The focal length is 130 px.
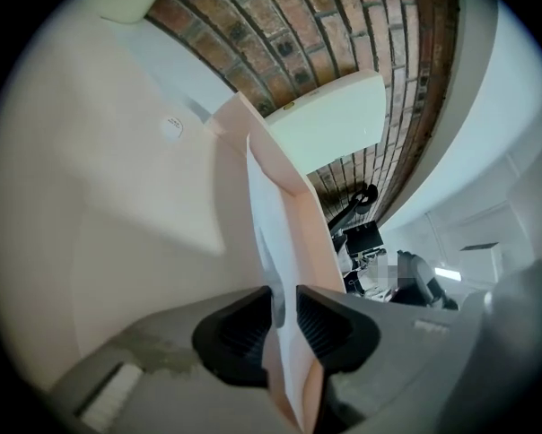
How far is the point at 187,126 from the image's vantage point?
0.348 ft

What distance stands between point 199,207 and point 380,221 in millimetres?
2360

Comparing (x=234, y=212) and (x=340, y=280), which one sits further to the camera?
(x=340, y=280)

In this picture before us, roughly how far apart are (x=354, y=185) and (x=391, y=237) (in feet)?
12.48

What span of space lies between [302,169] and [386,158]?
19.84 inches

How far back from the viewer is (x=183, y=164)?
95 mm

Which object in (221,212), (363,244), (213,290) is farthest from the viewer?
(363,244)

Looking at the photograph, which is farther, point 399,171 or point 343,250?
point 343,250

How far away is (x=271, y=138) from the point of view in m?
0.13

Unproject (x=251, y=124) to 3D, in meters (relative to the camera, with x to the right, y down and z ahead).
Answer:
(-0.020, -0.094, 0.122)

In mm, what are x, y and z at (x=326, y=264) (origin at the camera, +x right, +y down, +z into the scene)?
(84, 74, 191)

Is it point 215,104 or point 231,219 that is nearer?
point 231,219

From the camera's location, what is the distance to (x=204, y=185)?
0.11m

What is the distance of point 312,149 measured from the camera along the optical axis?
364 millimetres

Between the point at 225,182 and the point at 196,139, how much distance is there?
5.2 centimetres

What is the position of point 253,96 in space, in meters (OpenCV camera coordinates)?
(-0.046, -0.291, 0.263)

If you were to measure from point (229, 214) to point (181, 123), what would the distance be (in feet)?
0.33

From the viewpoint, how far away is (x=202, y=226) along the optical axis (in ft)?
0.32

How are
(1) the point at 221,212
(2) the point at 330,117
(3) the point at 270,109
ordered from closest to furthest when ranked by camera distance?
1. (1) the point at 221,212
2. (2) the point at 330,117
3. (3) the point at 270,109

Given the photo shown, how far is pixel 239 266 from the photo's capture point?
11.3cm

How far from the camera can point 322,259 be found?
19.6 cm

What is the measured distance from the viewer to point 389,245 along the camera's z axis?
9.897 ft

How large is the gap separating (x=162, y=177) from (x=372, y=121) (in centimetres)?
46.3
